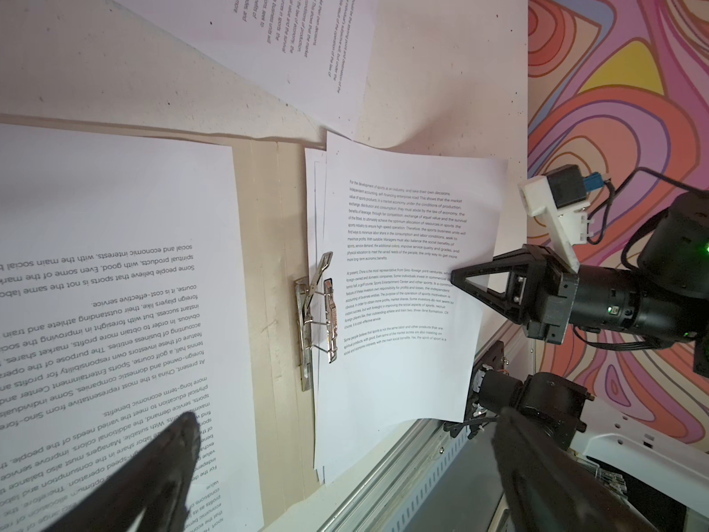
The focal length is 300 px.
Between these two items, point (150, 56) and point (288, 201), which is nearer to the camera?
point (150, 56)

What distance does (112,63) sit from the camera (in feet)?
0.524

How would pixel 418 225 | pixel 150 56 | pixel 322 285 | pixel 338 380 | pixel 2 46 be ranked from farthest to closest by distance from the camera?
pixel 418 225
pixel 338 380
pixel 322 285
pixel 150 56
pixel 2 46

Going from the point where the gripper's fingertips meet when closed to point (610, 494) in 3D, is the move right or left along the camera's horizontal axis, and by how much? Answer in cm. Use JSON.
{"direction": "right", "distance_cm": 5.6}

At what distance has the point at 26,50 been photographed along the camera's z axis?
137 millimetres

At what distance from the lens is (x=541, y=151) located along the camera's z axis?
637mm

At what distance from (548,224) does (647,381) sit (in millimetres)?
577

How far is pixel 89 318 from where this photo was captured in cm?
16.5

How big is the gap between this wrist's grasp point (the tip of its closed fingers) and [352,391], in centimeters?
24.0

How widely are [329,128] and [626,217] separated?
1.997ft

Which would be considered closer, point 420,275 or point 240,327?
point 240,327

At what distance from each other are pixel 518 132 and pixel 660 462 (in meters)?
0.489

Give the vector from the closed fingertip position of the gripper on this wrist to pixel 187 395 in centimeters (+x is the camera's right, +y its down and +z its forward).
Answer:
(-11.4, 3.6, 11.2)

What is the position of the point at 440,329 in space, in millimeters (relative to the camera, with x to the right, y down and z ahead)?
(105, 73, 375)

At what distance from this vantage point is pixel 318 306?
0.277m

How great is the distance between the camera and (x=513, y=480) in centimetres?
8.4

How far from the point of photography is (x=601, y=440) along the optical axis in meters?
0.407

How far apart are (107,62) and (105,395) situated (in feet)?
0.591

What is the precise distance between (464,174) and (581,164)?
0.421m

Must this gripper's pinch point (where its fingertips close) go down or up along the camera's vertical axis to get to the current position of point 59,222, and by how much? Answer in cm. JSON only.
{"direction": "up", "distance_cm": 7.2}

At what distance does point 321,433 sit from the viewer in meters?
0.298

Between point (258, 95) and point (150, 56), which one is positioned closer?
point (150, 56)

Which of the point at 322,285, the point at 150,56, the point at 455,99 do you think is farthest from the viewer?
the point at 455,99

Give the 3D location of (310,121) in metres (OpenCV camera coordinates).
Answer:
(-0.038, -0.115, 0.250)

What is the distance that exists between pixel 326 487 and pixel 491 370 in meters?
0.342

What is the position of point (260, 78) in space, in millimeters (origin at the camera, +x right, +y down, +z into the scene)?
(-71, -131, 218)

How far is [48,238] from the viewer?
0.491 feet
